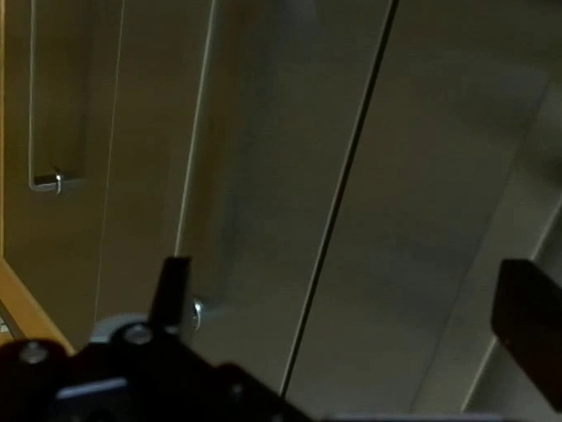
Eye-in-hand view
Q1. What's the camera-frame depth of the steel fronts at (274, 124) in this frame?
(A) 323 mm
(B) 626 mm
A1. (A) 323 mm

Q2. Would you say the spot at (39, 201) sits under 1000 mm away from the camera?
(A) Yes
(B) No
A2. (A) Yes

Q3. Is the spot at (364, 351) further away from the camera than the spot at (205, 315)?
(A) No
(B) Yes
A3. (A) No

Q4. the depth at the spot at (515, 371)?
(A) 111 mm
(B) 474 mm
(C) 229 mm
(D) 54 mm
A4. (C) 229 mm

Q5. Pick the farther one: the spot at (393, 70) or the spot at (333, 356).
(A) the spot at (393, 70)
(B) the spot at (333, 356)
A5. (B) the spot at (333, 356)

